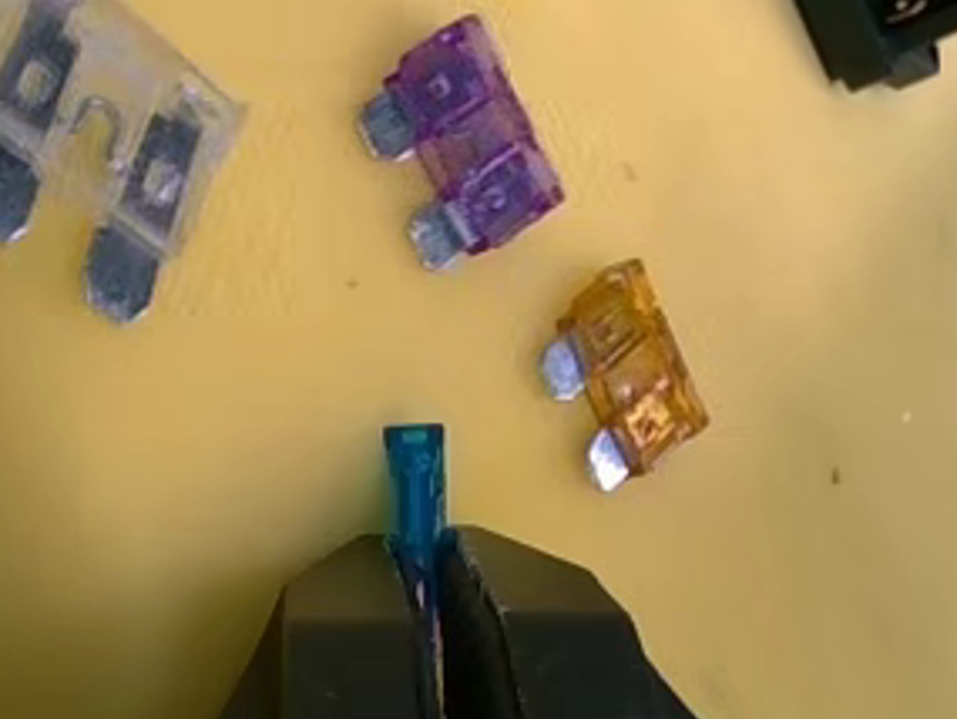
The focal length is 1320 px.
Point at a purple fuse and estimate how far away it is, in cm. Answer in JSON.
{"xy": [448, 109], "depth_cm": 11.7}
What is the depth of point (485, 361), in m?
0.120
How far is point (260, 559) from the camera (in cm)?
9.6
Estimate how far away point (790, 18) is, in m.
0.201
